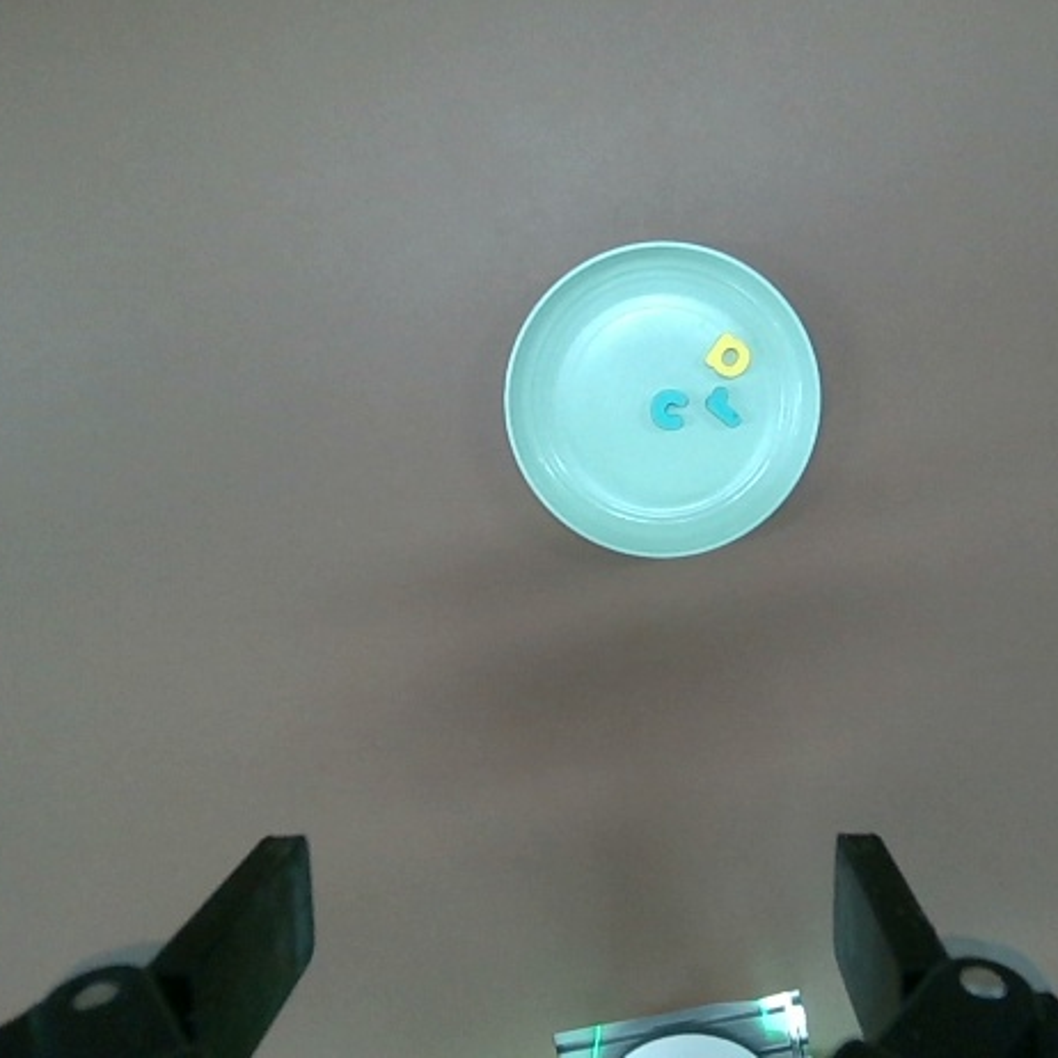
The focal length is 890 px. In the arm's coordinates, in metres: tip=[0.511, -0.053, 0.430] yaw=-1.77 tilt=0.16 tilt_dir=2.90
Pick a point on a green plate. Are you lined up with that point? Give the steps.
Green plate: at (603, 417)
Spot straight below the gripper: (619, 450)
Offset right in the image ≈ -0.010 m
Offset up in the image ≈ 0.021 m
Image right, in the arm's axes = (cos(yaw), sin(yaw)) = (cos(-1.77), sin(-1.77)) = (-0.198, -0.980)
Image up, in the arm's axes = (-sin(yaw), cos(yaw)) = (0.980, -0.198)
Move = offset right × image right + offset up × image up = -0.010 × (-0.198, -0.980) + 0.021 × (0.980, -0.198) = (0.023, 0.006) m
Goal = tip + move = (0.511, -0.053) + (0.023, 0.006) = (0.534, -0.047) m
Length of the move = √(0.023² + 0.006²) = 0.024 m
Lined up (within 0.02 m)? 0.024 ≥ 0.02, so no
